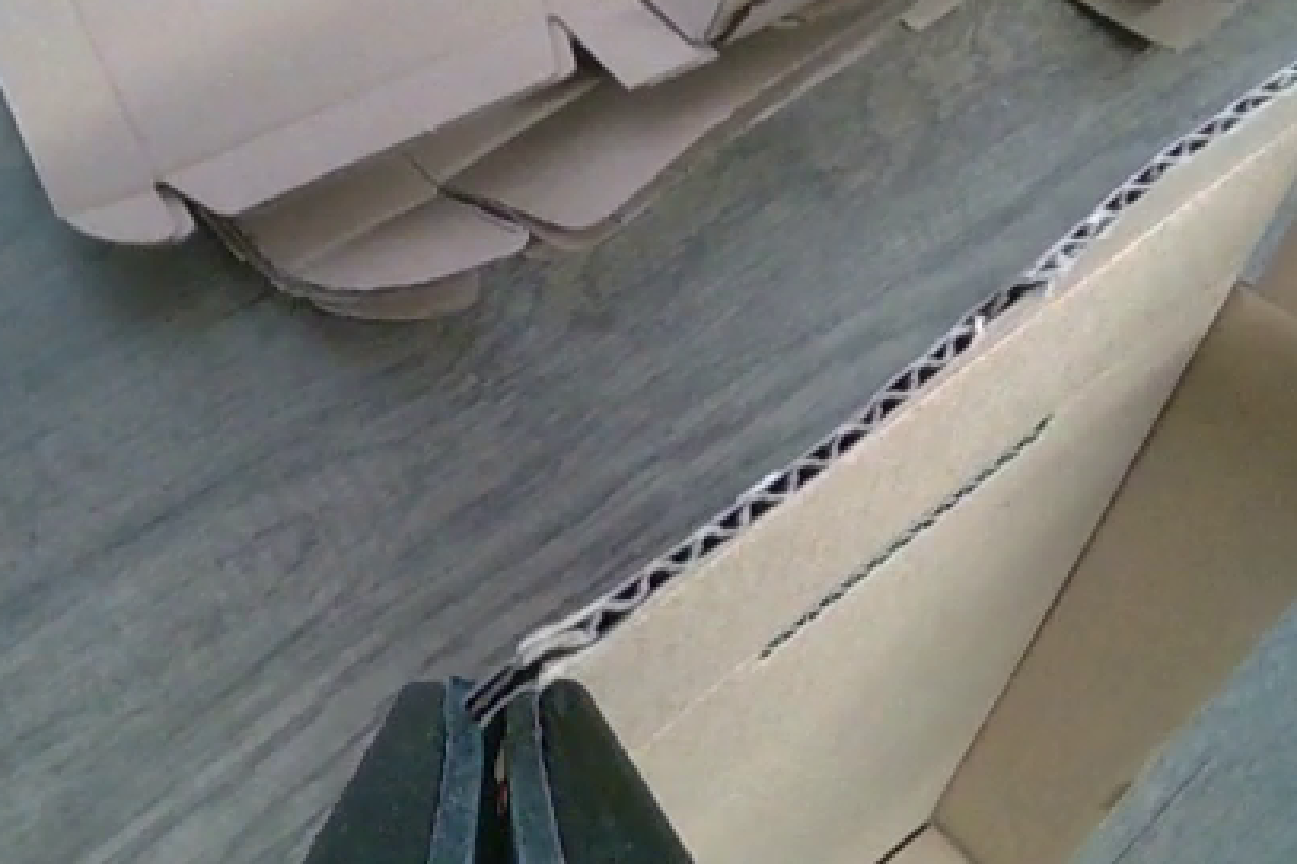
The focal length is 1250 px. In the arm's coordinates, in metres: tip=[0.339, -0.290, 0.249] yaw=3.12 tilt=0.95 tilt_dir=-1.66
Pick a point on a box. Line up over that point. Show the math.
Box: pixel (903, 674)
Going straight down, the gripper lands at: (495, 756)
Offset right in the image ≈ 0.063 m
Offset up in the image ≈ 0.023 m
Image right, in the arm's axes = (cos(yaw), sin(yaw)) = (cos(3.12), sin(3.12)) = (-1.000, 0.022)
Image up, in the arm's axes = (-sin(yaw), cos(yaw)) = (-0.022, -1.000)
Move = offset right × image right + offset up × image up = 0.063 × (-1.000, 0.022) + 0.023 × (-0.022, -1.000) = (-0.064, -0.022) m
Goal = tip + move = (0.339, -0.290) + (-0.064, -0.022) = (0.275, -0.312) m
Distance to move = √((-0.064)² + (-0.022)²) = 0.068 m
Lined up before moving (within 0.02 m)? 0.068 ≥ 0.02, so no
